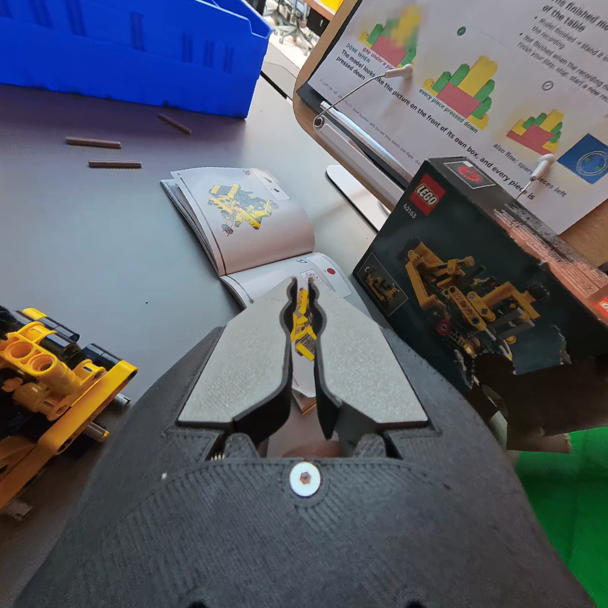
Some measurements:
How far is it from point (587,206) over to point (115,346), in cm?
34.4
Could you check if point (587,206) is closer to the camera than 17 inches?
Yep.
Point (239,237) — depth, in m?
0.210
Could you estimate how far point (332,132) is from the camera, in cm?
25.6
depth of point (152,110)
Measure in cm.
29.8
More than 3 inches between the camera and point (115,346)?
Yep.
